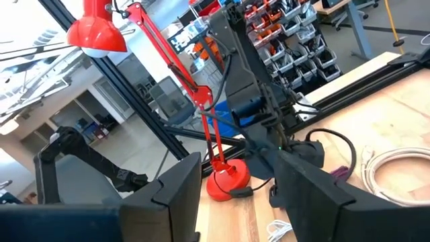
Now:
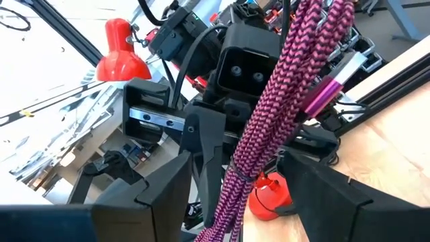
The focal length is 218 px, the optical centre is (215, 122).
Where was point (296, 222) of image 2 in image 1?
[247, 203]
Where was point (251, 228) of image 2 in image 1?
[206, 208]
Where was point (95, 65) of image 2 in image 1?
[65, 27]
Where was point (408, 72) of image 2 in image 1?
[356, 85]
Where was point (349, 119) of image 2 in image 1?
[304, 118]
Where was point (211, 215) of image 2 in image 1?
moved
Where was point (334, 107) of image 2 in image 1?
[294, 106]
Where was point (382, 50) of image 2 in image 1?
[341, 63]
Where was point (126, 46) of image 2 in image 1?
[104, 14]
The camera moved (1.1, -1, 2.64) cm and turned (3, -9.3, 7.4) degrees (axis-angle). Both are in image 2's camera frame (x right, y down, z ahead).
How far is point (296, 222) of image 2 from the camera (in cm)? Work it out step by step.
Match in image 1: (247, 203)
Lens distortion: small
Without the rotation = (247, 203) rotated by (-3, 9.3, -7.4) degrees = (297, 213)
Parallax in y = 213 - 222 = -9 px, too small to triangulate
Depth by eye ~ 50.2 cm
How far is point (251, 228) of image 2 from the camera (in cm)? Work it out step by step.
Match in image 1: (206, 208)
Lens distortion: small
Without the rotation = (206, 208) rotated by (-3, 9.3, -7.4) degrees = (254, 221)
Parallax in y = 221 - 228 = -7 px, too small to triangulate
Depth by eye ~ 59.8 cm
